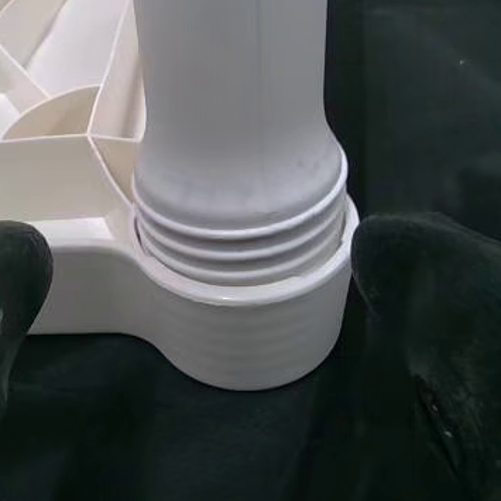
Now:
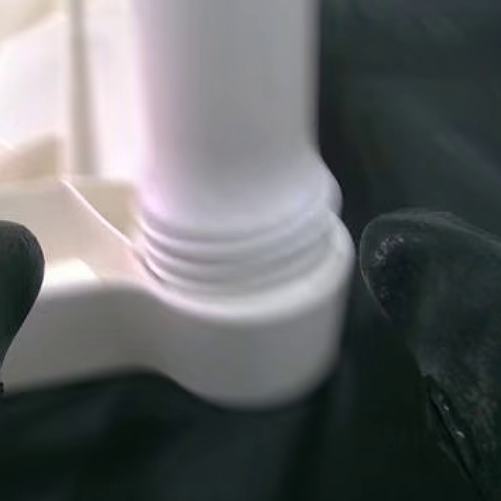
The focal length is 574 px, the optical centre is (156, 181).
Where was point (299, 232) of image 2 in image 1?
moved
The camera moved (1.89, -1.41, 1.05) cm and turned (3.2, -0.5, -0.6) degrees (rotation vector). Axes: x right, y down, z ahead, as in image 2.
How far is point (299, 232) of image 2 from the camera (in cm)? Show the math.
Same point in image 1: it moved, so can't triangulate
Depth: about 12.7 cm
